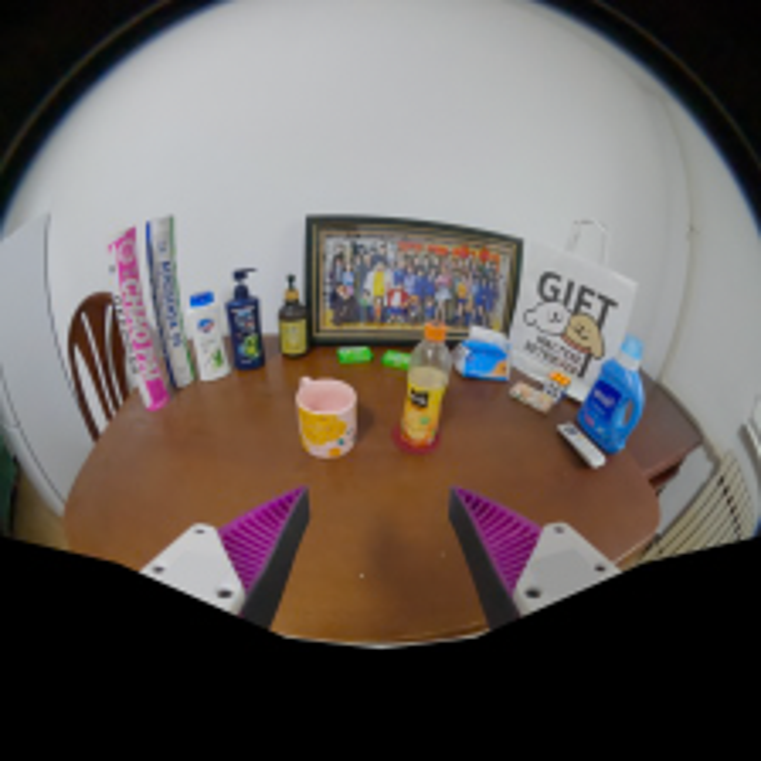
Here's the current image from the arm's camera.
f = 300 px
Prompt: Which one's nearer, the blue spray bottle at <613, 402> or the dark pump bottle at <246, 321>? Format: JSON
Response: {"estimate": "blue spray bottle"}

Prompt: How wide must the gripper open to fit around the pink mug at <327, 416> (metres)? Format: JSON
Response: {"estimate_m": 0.09}

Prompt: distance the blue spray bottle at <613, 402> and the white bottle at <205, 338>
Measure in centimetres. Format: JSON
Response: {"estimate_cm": 89}

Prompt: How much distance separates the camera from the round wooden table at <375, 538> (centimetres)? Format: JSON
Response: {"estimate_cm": 35}

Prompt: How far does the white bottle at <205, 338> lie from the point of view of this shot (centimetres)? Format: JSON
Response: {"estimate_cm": 57}

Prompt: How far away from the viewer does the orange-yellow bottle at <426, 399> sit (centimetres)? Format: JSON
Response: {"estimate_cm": 44}

